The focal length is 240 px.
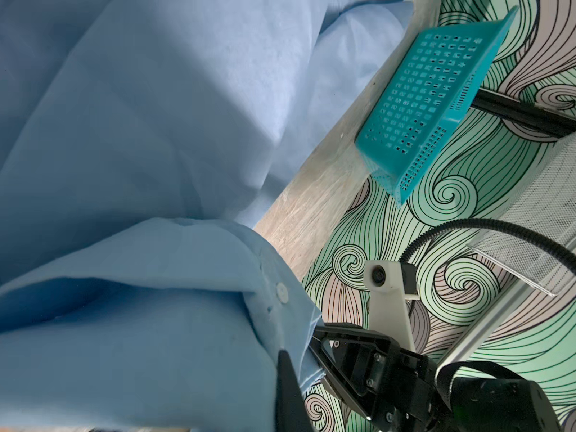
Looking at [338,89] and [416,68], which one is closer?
[338,89]

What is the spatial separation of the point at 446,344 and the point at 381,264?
56.1 centimetres

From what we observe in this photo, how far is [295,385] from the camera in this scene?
0.073 metres

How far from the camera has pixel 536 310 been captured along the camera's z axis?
0.593 meters

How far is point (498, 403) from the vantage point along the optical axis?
214 mm

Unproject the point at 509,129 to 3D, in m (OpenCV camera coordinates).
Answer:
(0.523, -0.193, 0.629)

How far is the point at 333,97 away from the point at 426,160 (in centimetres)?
52.7

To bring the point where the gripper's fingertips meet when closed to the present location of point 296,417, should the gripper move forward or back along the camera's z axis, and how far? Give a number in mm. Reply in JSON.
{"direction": "back", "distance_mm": 31}

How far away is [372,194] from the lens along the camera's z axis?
0.740 metres

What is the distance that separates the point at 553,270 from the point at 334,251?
45.4 cm

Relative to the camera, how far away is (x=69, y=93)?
0.085m

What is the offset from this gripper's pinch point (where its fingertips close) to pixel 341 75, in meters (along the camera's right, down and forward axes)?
(0.057, -0.172, 0.134)

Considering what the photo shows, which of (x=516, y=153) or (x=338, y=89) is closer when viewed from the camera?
(x=338, y=89)

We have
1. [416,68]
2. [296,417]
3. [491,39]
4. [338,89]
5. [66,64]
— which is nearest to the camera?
[296,417]

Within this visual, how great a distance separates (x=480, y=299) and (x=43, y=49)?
0.823m

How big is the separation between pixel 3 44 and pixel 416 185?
728 millimetres

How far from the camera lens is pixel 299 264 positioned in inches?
24.16

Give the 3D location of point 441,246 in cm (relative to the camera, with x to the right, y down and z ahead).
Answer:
(39.9, 7.6, 67.0)

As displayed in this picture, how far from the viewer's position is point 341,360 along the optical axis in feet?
0.754

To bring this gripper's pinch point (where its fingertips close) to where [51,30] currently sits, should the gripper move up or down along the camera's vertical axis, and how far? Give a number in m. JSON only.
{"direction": "up", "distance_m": 0.114}

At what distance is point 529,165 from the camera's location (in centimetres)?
61.0

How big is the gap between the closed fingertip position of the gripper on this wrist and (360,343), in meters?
0.158

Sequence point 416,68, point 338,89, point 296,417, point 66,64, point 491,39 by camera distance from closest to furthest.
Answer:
point 296,417 → point 66,64 → point 338,89 → point 491,39 → point 416,68

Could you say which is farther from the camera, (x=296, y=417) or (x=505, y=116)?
(x=505, y=116)

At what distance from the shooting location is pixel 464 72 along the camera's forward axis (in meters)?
0.353

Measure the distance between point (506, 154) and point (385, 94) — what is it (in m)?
0.420

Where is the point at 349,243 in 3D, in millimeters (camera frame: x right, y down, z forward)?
(184, 81, 761)
